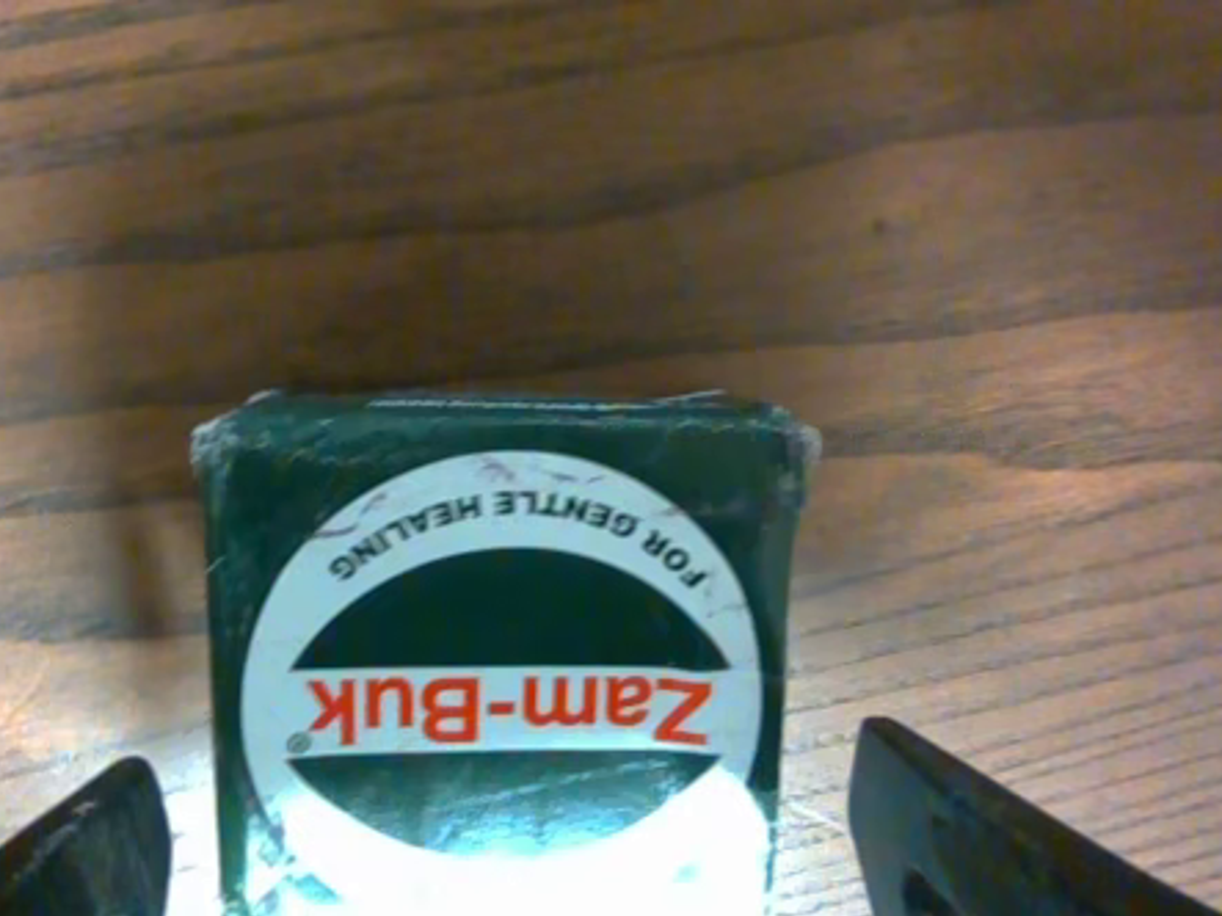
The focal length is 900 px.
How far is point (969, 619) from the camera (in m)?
0.125
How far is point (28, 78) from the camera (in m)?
0.106
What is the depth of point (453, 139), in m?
0.110
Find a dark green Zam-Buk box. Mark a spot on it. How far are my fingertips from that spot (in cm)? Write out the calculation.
Where the fingertips would meet: pixel (481, 821), depth ≈ 9.5 cm
Dark green Zam-Buk box: pixel (500, 564), depth ≈ 9.2 cm
Forward = object depth − fingertip depth = 9.2 − 9.5 = -0.3 cm
Right of the fingertips ≈ 0.2 cm
Down from the fingertips ≈ -2.8 cm
Total distance = √(forward² + right² + down²) = √((-0.3)² + 0.2² + (-2.8)²) = 2.8 cm
